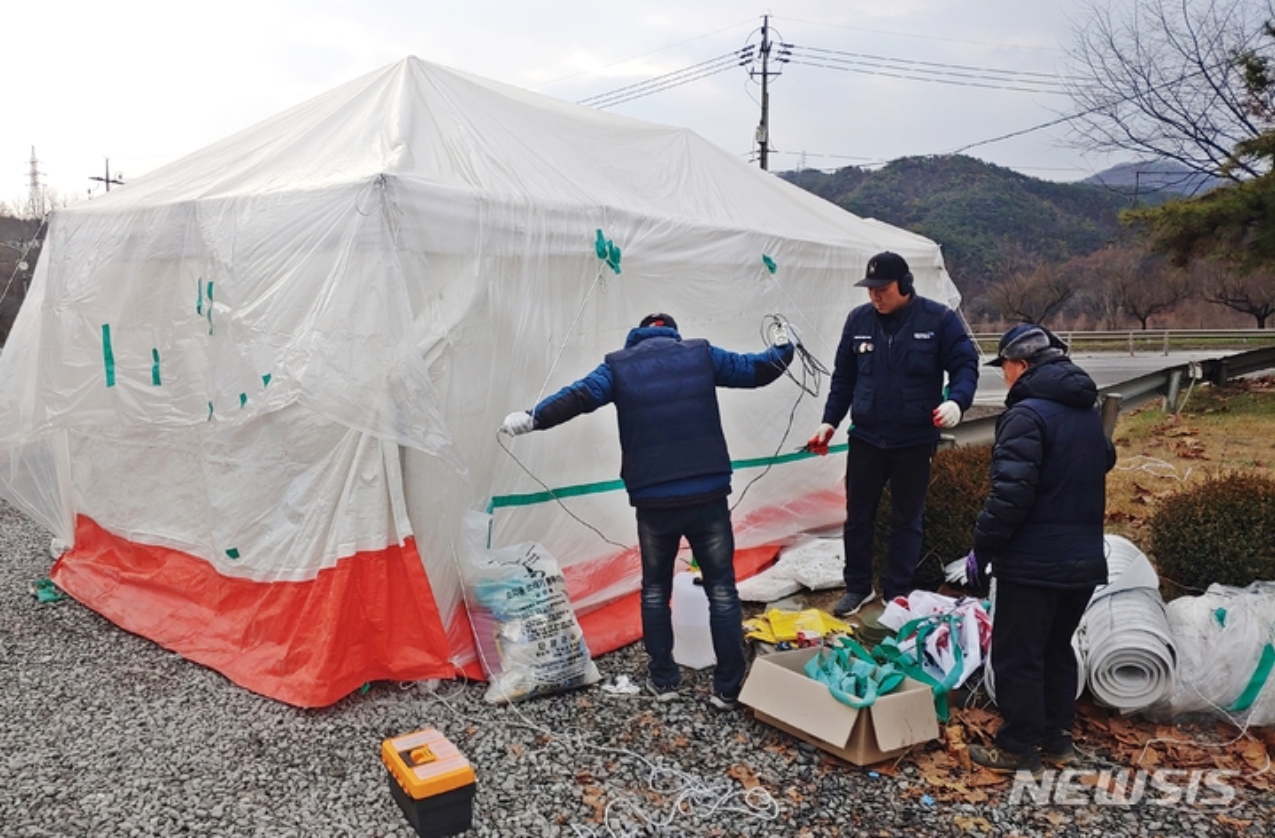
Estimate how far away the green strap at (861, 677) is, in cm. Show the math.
Opposite edges: (819, 649), (888, 693)
Real size ≈ 31.9 cm
Size in pixels = √((888 − 819)² + (693 − 649)²) = 82 px
Focal length ≈ 880 px
Distance = focal length × real size ÷ size in pixels = 880 × 31.9 ÷ 82 = 342.3 cm
